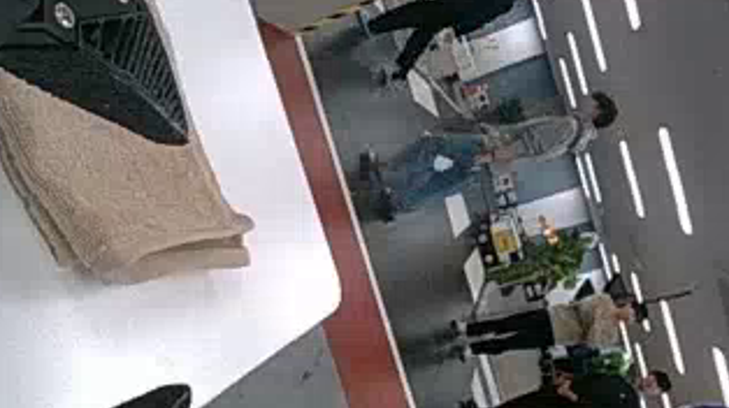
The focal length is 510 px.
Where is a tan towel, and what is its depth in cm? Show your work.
Location: (82, 165)
Opposite edges: (0, 155), (243, 242)
Apparent size = √((243 - 0)² + (242 - 155)²) = 258 px
Physical size ≈ 16.7 cm
Distance = focal length × physical size / apparent size = 510 × 16.7 / 258 = 33.0 cm
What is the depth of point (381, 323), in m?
3.324
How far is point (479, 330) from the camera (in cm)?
550.4
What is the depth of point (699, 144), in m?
4.873
